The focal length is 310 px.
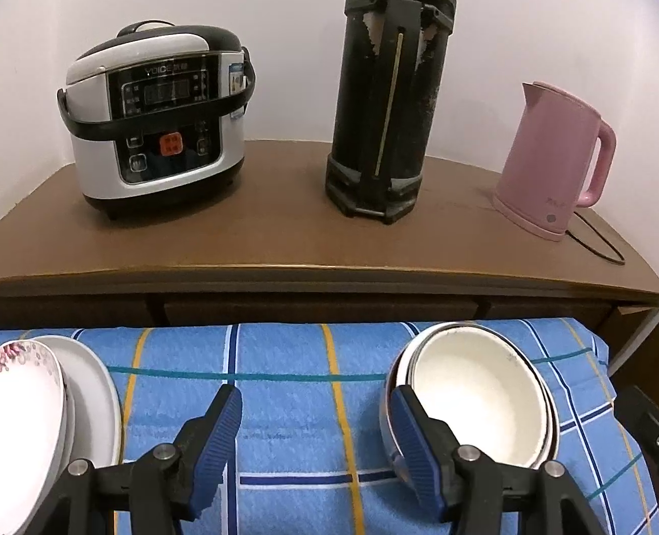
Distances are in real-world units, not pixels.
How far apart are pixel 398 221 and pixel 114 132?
1.016ft

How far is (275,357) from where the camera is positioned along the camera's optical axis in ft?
0.770

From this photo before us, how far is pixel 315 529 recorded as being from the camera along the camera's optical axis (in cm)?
13.7

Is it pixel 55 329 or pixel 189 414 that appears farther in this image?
pixel 55 329

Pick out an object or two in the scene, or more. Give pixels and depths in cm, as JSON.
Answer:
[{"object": "wooden cabinet", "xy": [290, 225], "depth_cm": 30.8}, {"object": "rice cooker", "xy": [158, 119], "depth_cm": 22.9}, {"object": "blue plaid cloth", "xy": [290, 366], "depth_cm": 22.9}]

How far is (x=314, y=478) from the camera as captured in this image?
16.4 cm

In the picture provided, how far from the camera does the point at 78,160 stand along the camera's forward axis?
239mm

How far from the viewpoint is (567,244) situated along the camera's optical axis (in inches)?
16.17

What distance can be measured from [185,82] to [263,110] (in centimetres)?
32.9

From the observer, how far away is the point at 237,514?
13.7cm

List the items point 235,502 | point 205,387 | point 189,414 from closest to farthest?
point 235,502, point 189,414, point 205,387

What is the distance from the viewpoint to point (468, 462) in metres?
0.064

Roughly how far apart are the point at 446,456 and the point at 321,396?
0.156m

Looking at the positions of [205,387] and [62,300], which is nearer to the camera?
[205,387]

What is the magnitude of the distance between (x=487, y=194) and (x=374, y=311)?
36.3cm

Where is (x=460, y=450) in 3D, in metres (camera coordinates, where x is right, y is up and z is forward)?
(0.037, -0.048, 0.069)

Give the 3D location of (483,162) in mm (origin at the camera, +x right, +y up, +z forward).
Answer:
(366, 260, 650)

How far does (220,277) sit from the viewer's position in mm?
251
